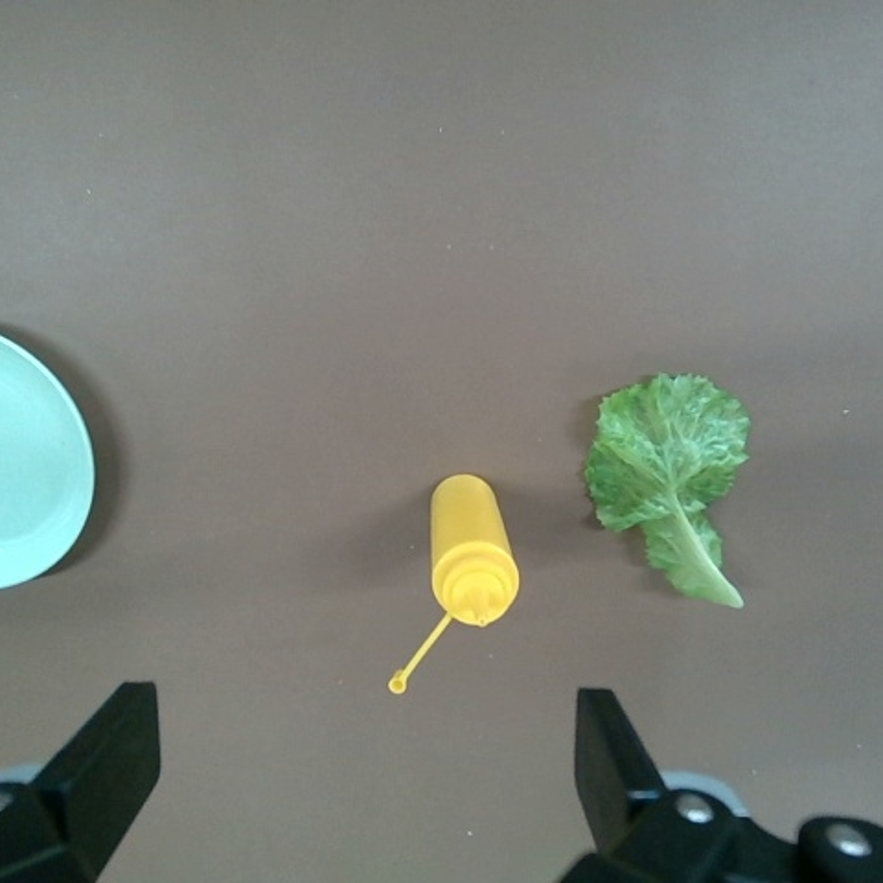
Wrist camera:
quick check: the yellow squeeze bottle left or right of the tool tip
Answer: right
How far would my fingertips travel in a straight line to get to the green lettuce leaf?
Answer: 38.0 cm
Would the yellow squeeze bottle remain out ahead of the end effector after it moves 40 cm forward?
Answer: no
